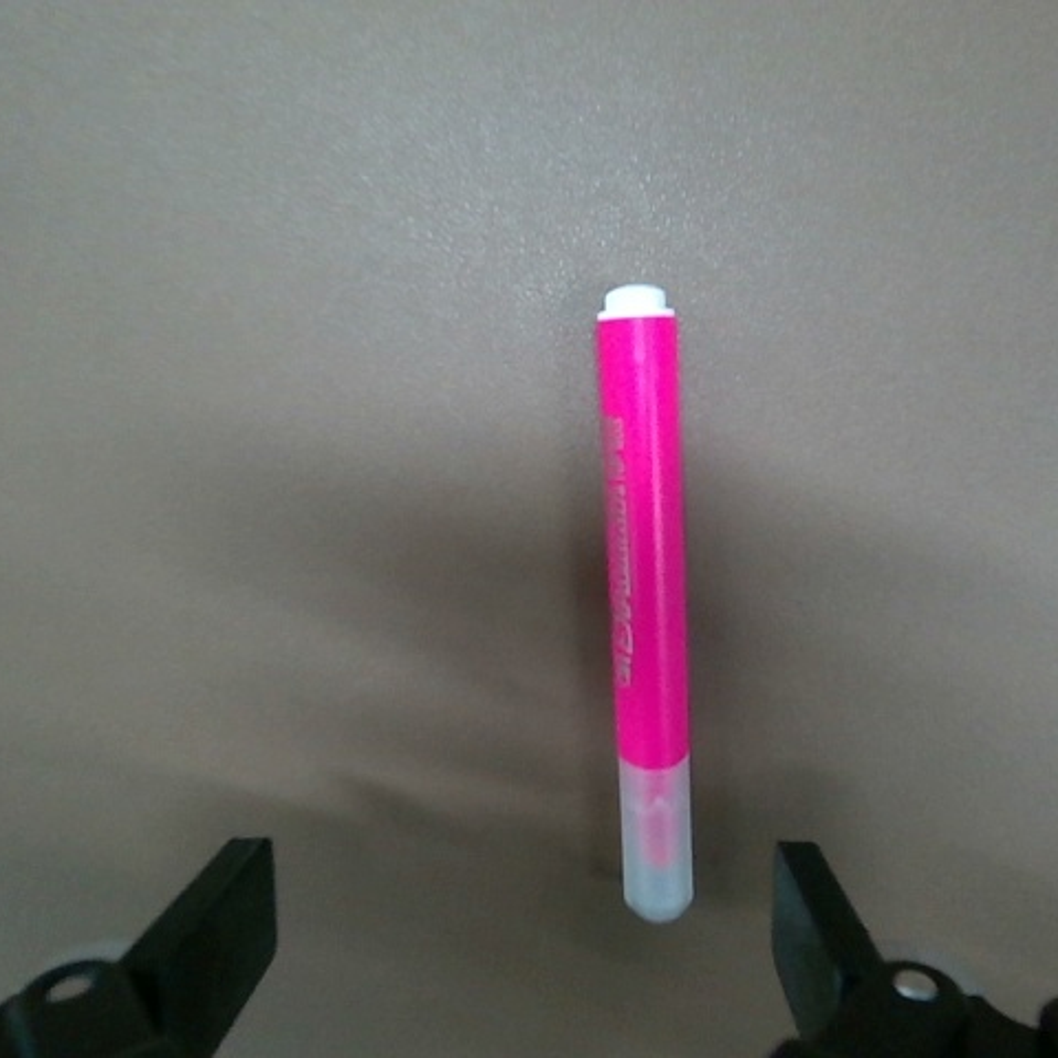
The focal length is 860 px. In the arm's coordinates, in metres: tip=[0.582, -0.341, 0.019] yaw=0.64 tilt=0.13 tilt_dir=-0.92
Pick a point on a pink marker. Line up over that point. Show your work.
Pink marker: at (640, 395)
Spot straight below the gripper: (531, 805)
Error right in the picture ~ 0.023 m
Error up in the picture ~ 0.088 m
Picture right, in the arm's axes = (cos(yaw), sin(yaw)) = (cos(0.64), sin(0.64)) = (0.802, 0.597)
Picture up, in the arm's axes = (-sin(yaw), cos(yaw)) = (-0.597, 0.802)
Move = error right * picture right + error up * picture up = 0.023 * (0.802, 0.597) + 0.088 * (-0.597, 0.802) = (-0.034, 0.084) m
Target = tip + move = (0.582, -0.341) + (-0.034, 0.084) = (0.548, -0.257) m
Distance to move = sqrt((-0.034)**2 + 0.084**2) = 0.091 m
Already lined up (within 0.02 m)? 0.091 >= 0.02, so no
